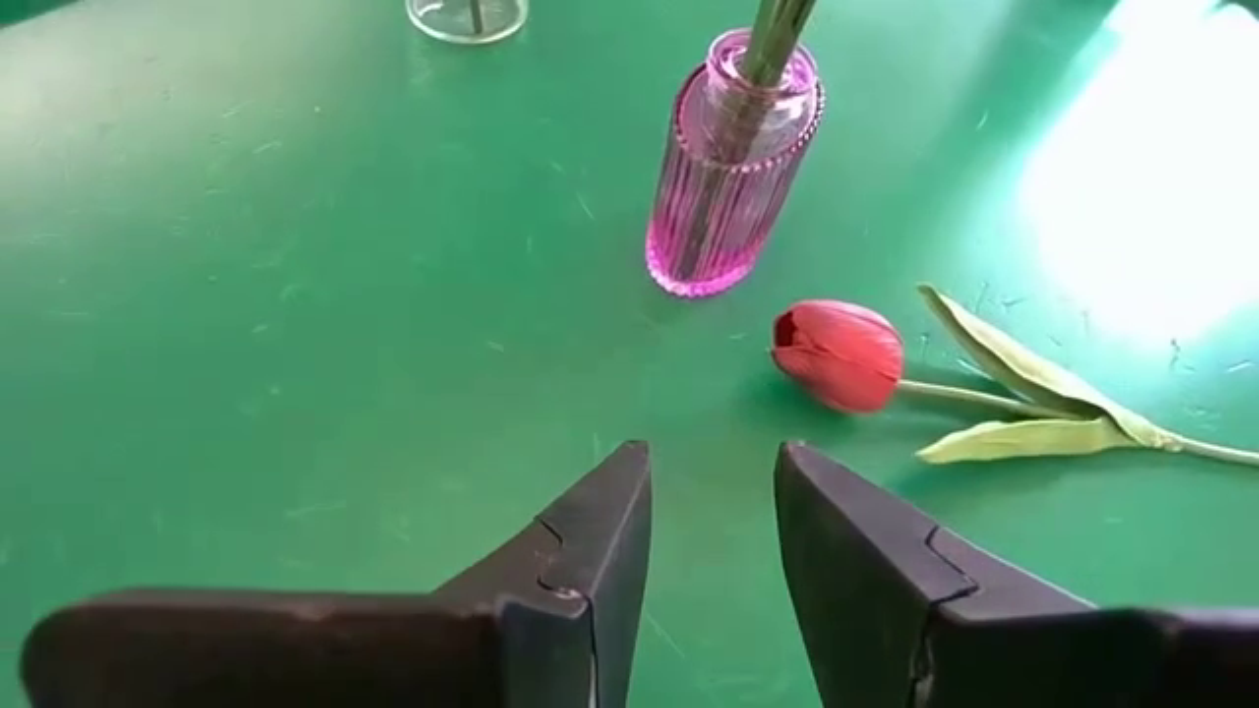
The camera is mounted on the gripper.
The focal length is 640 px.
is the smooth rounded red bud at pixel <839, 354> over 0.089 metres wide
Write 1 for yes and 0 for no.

0

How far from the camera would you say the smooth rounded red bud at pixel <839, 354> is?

21.9 centimetres.

